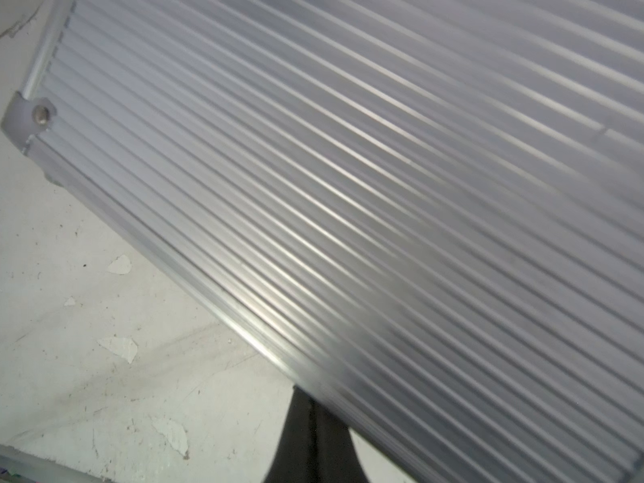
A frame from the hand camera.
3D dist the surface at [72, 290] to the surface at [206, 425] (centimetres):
11.9
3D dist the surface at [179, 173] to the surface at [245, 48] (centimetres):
3.8
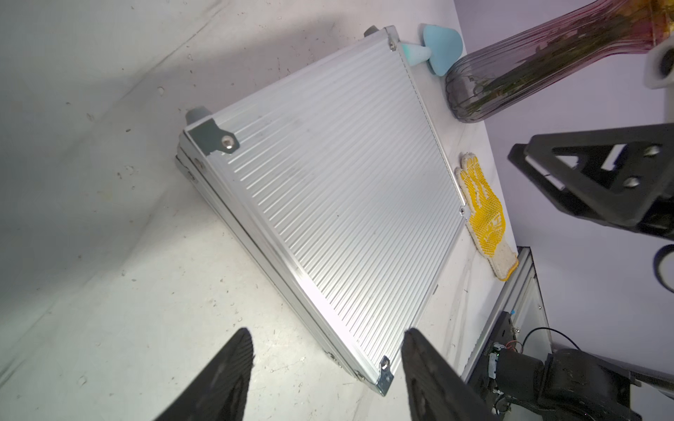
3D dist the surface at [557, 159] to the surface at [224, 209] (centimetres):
26.5
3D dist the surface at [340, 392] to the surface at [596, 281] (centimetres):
65.0
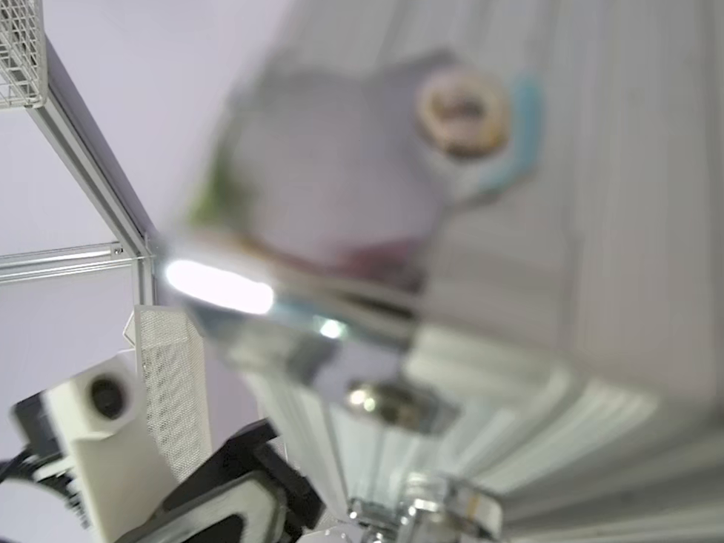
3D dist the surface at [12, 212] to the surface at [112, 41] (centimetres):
36.5
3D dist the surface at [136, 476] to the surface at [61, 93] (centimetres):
51.4
